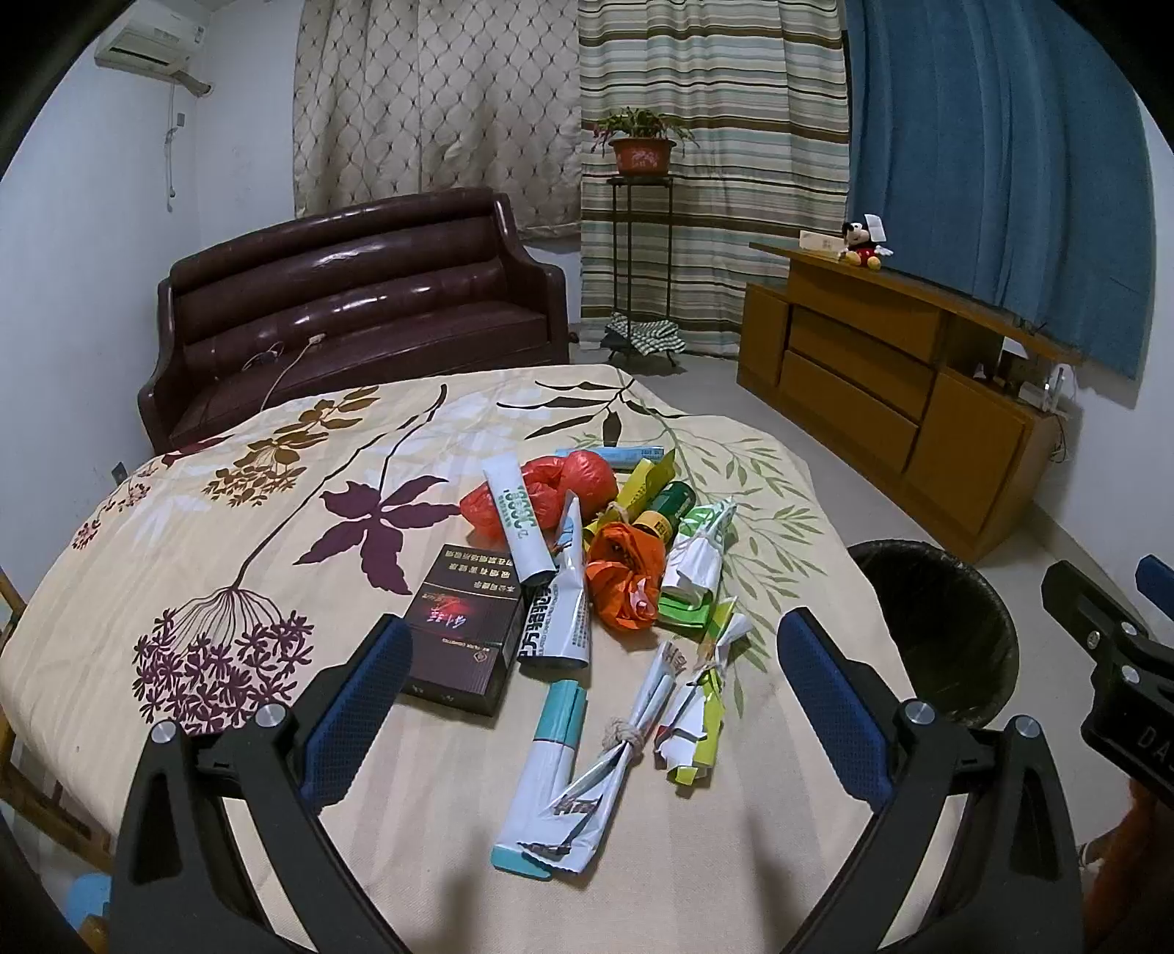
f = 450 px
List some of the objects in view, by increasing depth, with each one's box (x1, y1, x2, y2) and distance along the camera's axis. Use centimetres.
- white toothpaste tube: [490, 680, 586, 880]; 15.7 cm
- white toothpaste tube: [517, 494, 591, 669]; 20.3 cm
- dark brown box: [404, 544, 525, 715]; 20.6 cm
- white toothpaste tube: [482, 454, 556, 586]; 22.2 cm
- orange plastic wrapper: [586, 522, 666, 630]; 22.4 cm
- green cylindrical battery: [633, 481, 696, 547]; 27.1 cm
- red plastic bag: [558, 450, 618, 522]; 28.0 cm
- orange plastic wrapper: [459, 451, 618, 539]; 28.3 cm
- white toothpaste tube: [555, 445, 666, 471]; 34.0 cm
- black trash bin: [849, 539, 1019, 728]; 36.9 cm
- wooden cabinet: [738, 245, 1079, 561]; 119.4 cm
- potted plant: [593, 107, 695, 175]; 146.3 cm
- brown leather sofa: [139, 188, 569, 453]; 189.0 cm

